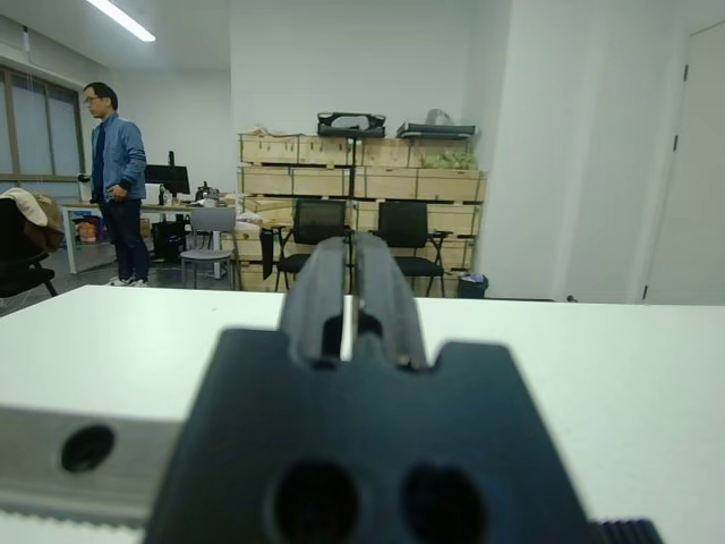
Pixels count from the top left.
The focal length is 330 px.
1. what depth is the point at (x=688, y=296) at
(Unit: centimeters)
203.7 cm
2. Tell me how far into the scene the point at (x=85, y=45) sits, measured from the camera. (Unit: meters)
3.711 m
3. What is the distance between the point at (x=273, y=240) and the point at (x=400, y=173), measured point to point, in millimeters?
1119 mm
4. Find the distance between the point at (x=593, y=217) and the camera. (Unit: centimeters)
242.1 cm
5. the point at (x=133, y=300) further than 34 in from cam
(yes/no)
No
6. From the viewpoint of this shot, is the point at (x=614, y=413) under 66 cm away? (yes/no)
Yes
